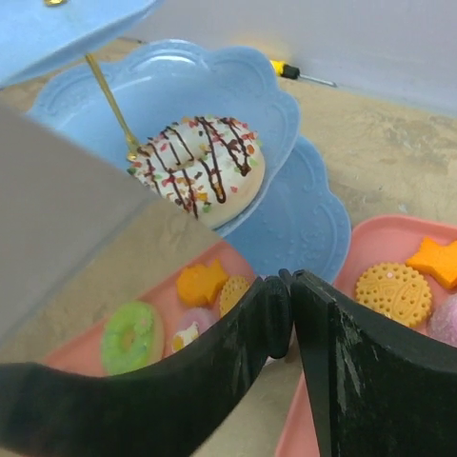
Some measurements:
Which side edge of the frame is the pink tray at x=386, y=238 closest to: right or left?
Right
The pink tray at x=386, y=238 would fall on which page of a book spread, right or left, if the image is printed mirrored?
Left
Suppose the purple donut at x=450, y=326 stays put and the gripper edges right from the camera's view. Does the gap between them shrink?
Yes
